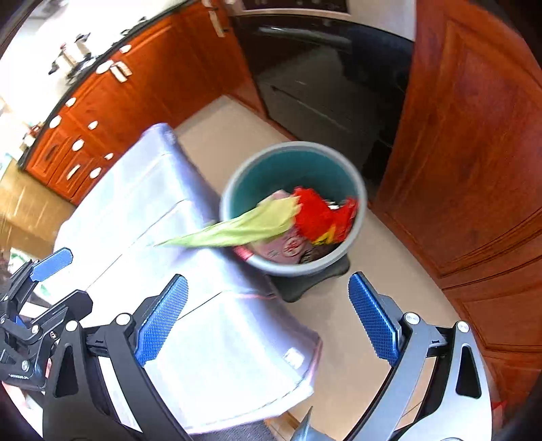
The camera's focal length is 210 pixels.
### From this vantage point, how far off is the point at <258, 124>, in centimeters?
101.2 cm.

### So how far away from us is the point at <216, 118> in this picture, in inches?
44.7 in.

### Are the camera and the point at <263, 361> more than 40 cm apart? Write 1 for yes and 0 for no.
0

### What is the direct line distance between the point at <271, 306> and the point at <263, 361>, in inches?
7.2 in.

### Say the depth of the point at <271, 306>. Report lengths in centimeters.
37.1 cm.

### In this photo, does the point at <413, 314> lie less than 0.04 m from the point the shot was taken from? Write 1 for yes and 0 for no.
0

